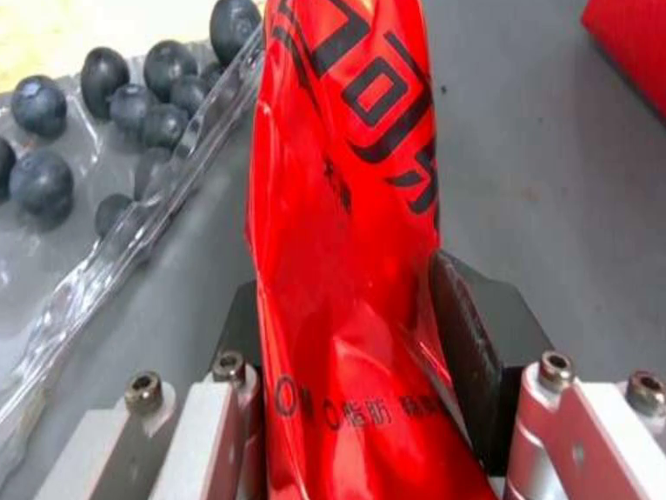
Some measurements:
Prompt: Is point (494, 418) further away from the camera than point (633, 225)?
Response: No.

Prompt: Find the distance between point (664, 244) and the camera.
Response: 14.9 cm.

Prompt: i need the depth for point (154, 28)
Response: 20.2 cm.

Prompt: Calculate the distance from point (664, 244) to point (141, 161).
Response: 18.3 cm.

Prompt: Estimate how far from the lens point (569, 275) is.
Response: 14.4 cm.

